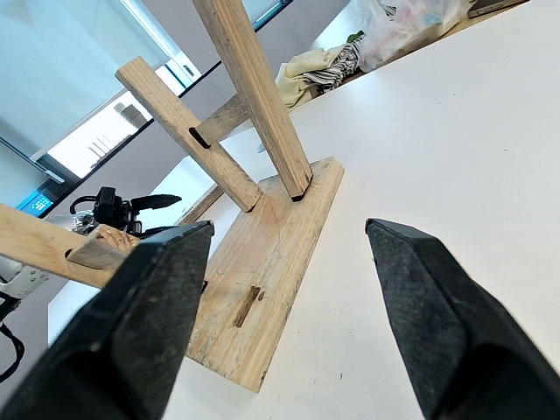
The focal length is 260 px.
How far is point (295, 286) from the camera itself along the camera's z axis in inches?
9.19

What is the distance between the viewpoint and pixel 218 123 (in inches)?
11.88

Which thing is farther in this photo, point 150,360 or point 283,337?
point 283,337

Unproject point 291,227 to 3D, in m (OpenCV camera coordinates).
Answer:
(0.008, 0.008, 0.276)

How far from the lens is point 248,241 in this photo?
310mm

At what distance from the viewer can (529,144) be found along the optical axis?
0.637 ft

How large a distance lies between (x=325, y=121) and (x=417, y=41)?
210mm

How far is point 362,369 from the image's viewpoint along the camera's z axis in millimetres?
159

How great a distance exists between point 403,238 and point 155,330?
6.8cm

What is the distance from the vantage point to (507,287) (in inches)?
5.70

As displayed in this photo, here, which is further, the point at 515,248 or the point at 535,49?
the point at 535,49

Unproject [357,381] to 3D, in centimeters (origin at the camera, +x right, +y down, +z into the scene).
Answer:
(4.3, 9.4, 15.7)

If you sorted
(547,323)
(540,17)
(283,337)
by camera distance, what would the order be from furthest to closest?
(540,17) → (283,337) → (547,323)

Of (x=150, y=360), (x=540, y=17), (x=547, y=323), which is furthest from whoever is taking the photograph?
(x=540, y=17)

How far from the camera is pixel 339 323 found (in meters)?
0.190

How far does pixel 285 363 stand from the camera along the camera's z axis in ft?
0.641

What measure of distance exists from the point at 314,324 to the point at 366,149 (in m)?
0.219

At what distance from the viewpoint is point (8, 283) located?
336 mm

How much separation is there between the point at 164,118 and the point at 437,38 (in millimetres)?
476

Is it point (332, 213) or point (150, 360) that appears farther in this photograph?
point (332, 213)

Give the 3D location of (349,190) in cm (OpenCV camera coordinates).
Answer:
(7.1, -3.3, 28.8)

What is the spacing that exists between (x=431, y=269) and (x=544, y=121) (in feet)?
0.756

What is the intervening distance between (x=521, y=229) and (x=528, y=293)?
0.140 feet
